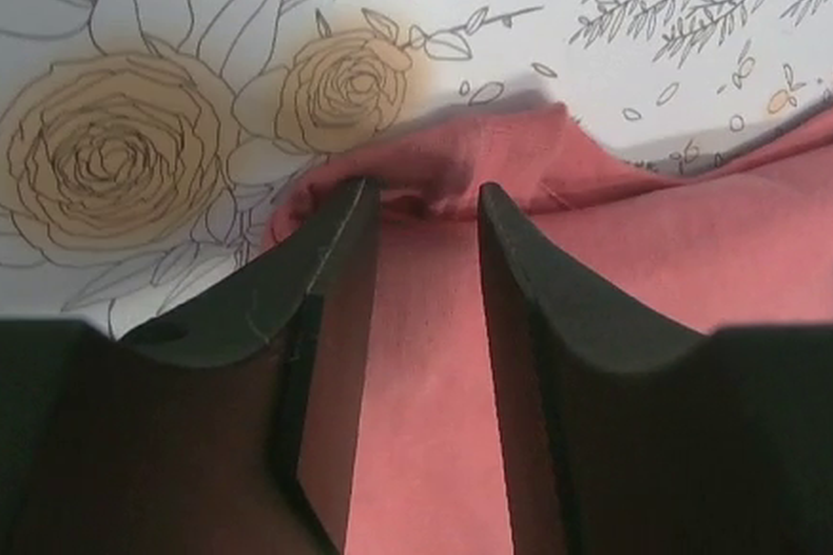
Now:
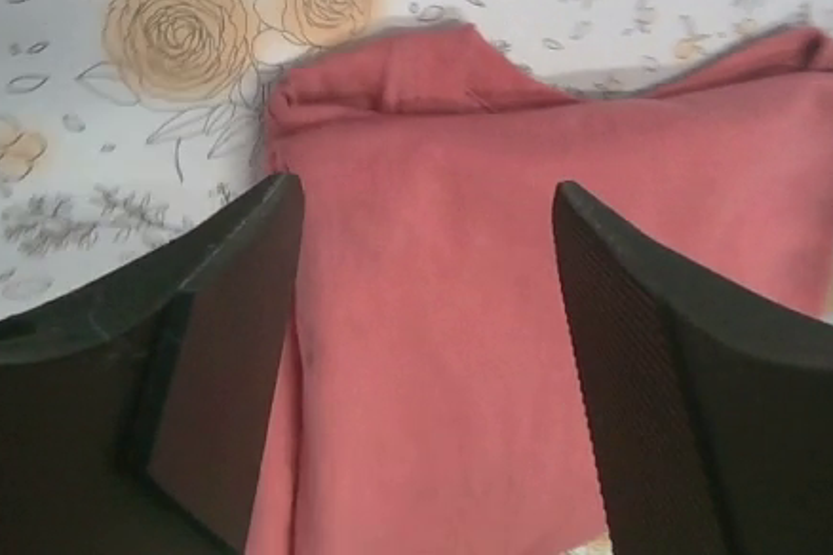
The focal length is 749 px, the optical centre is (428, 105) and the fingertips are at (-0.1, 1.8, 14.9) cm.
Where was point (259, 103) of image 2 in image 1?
[235, 237]
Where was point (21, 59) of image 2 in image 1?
out of view
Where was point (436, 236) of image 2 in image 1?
[476, 374]
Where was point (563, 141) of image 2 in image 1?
[655, 245]
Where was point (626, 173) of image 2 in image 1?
[724, 283]
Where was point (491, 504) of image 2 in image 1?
out of view
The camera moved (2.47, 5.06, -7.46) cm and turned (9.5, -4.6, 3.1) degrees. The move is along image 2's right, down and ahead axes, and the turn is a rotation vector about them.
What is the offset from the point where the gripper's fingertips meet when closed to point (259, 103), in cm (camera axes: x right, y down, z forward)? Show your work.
In image 1: (235, 237)
Lens distortion: small
Corrected for the turn = (235, 237) rotated by (-9.5, 4.6, -3.1) degrees = (302, 376)
Disparity in y = 376 - 103 = 273 px
Pixels from centre = 376 - 105 = 271 px
Depth = (focal length * move down - pixels from centre * move ahead) / disparity = (749 * 5.06 - 271 * (-7.46)) / 273 = (3789.94 - (-2021.66)) / 273 = 5811.6 / 273 = 21.3 cm
Right of the camera = (x - centre x) * depth / focal length = (259 - 428) * 21.3 / 749 = -4.8 cm
Down from the camera = (y - centre y) * depth / focal length = (103 - 105) * 21.3 / 749 = -0.1 cm
From the fingertips = (right, down, depth) - fingertips = (-4.8, -0.1, 21.3) - (-0.1, 1.8, 14.9) = (-4.7, -1.9, 6.4) cm
Would the fingertips close on that exact spot? no
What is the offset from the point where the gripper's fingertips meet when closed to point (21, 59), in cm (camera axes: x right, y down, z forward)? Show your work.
In image 1: out of view, so can't triangulate
Depth ≈ 18.1 cm
Right of the camera = (x - centre x) * depth / focal length = (21 - 428) * 18.1 / 749 = -9.8 cm
Down from the camera = (y - centre y) * depth / focal length = (59 - 105) * 18.1 / 749 = -1.1 cm
From the fingertips = (right, down, depth) - fingertips = (-9.8, -1.1, 18.1) - (-0.1, 1.8, 14.9) = (-9.7, -2.9, 3.2) cm
Would the fingertips close on that exact spot? no
